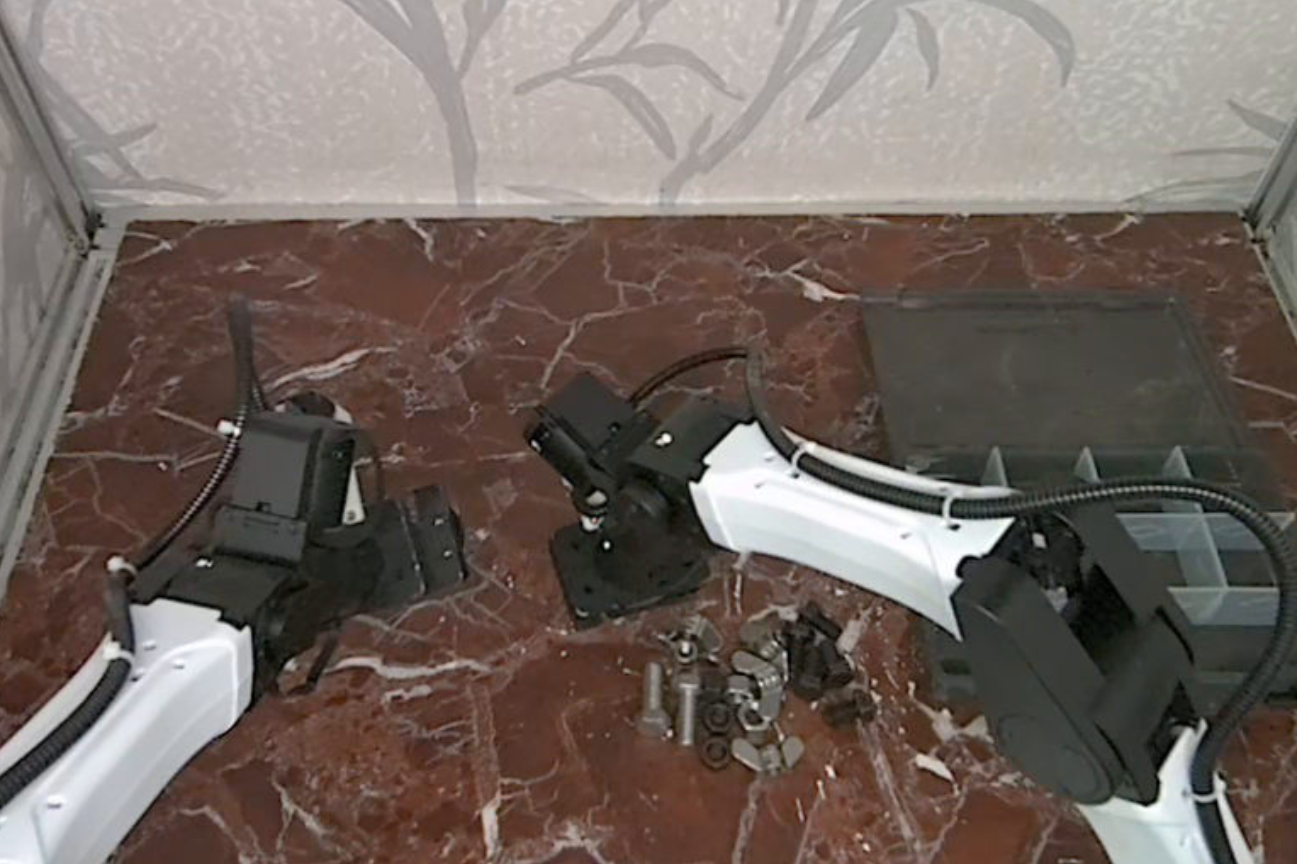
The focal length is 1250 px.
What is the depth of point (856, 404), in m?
1.09
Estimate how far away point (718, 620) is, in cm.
95.8
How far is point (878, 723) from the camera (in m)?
0.91
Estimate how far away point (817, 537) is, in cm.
64.3
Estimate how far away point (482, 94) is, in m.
1.17
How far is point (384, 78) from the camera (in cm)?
115.8
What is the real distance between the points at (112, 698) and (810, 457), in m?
0.35
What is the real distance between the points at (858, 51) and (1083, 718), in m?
0.73
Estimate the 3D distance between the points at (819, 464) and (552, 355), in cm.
50.5
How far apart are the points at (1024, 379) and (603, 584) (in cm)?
47.2
